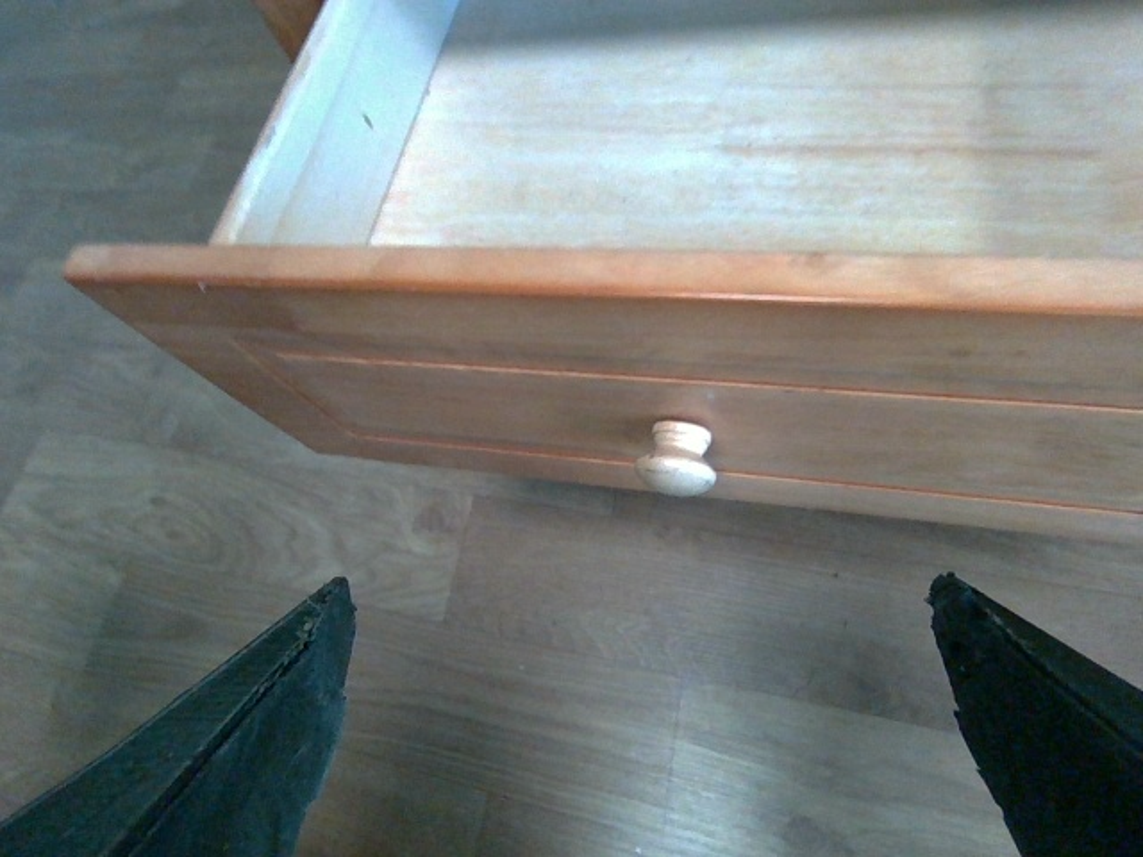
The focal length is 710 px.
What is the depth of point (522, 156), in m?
0.346
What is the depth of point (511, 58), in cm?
37.8
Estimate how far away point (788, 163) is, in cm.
30.5
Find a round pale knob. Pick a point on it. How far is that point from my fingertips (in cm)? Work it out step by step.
Where the fingertips would meet: pixel (629, 596), depth ~ 10.0 cm
Round pale knob: pixel (675, 472), depth ~ 21.2 cm
Ahead = object depth - fingertip depth = 21.2 - 10.0 = 11.2 cm
Right of the fingertips ~ 2.3 cm
Down from the fingertips ~ -1.2 cm
Total distance = sqrt(ahead**2 + right**2 + down**2) = sqrt(11.2**2 + 2.3**2 + (-1.2)**2) = 11.5 cm
